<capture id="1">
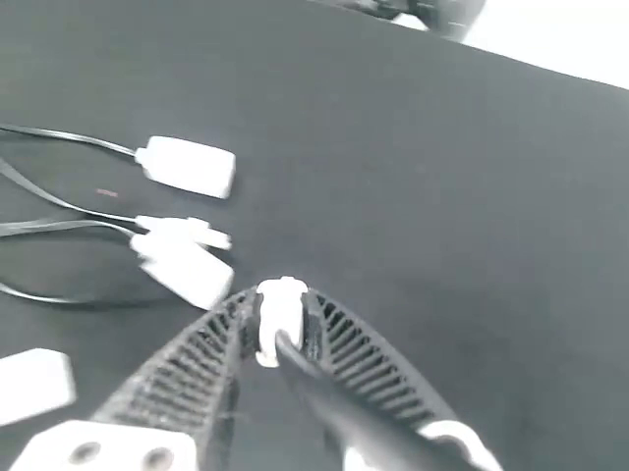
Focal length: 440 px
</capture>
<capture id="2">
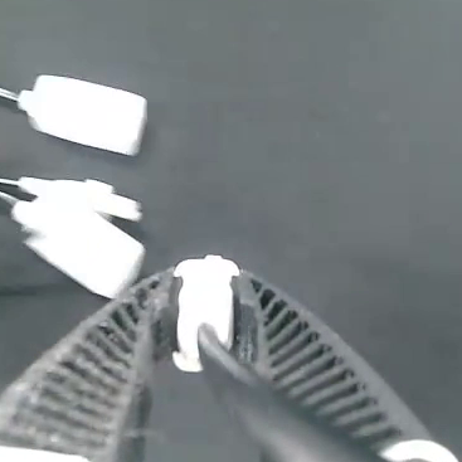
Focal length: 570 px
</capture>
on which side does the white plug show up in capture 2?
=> left
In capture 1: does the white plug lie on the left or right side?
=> left
